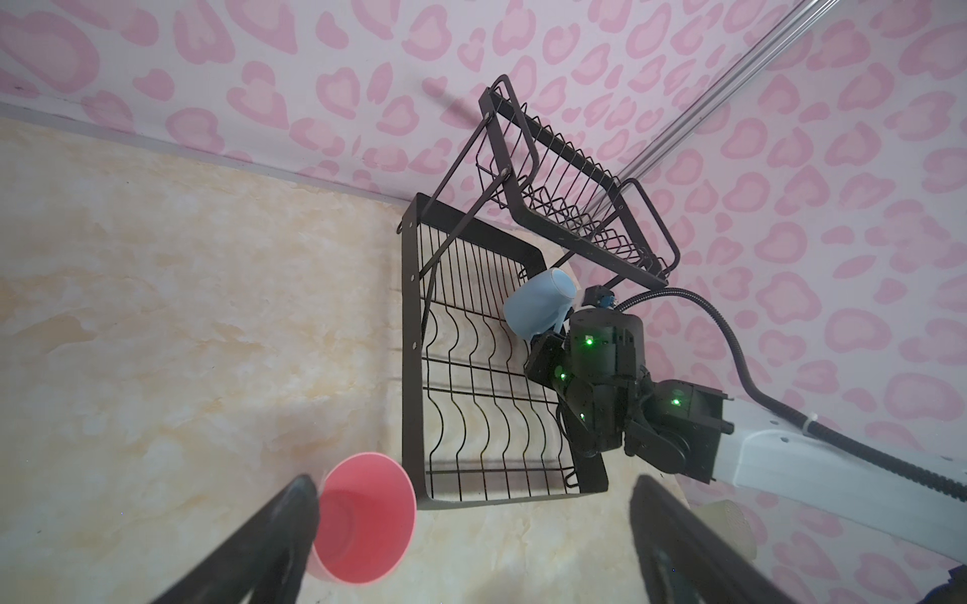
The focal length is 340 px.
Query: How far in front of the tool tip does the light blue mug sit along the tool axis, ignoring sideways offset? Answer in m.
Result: 0.409 meters forward.
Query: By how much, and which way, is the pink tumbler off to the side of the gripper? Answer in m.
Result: Something like 0.101 meters left.
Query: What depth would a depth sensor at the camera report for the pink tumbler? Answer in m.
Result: It's roughly 0.311 meters from the lens.
